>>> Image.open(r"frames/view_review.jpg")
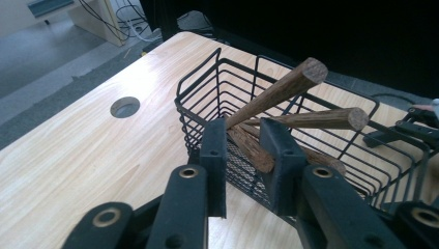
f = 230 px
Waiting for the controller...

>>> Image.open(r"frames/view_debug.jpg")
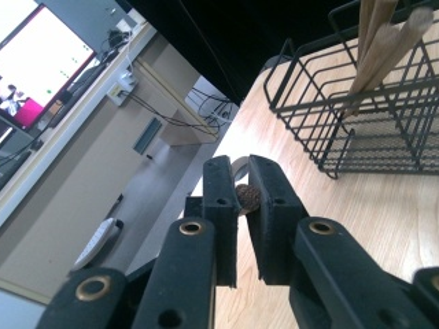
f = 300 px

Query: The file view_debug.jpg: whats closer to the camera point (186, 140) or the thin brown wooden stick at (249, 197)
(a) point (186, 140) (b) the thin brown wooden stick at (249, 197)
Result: (b) the thin brown wooden stick at (249, 197)
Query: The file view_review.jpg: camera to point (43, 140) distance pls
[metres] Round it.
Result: 0.3 metres
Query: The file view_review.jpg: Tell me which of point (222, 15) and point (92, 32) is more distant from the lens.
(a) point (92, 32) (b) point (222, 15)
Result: (a) point (92, 32)
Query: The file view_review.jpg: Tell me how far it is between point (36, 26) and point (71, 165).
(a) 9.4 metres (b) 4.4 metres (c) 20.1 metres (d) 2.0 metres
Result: (d) 2.0 metres
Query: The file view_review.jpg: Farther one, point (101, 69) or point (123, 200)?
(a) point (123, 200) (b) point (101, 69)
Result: (b) point (101, 69)
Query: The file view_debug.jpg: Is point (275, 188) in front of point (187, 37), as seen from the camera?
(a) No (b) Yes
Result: (b) Yes
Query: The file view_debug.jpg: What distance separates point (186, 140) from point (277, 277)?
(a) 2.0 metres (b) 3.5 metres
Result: (a) 2.0 metres
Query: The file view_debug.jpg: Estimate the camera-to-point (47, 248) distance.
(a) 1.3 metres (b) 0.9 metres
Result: (a) 1.3 metres
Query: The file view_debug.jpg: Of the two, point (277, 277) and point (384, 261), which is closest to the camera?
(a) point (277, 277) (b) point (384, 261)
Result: (a) point (277, 277)
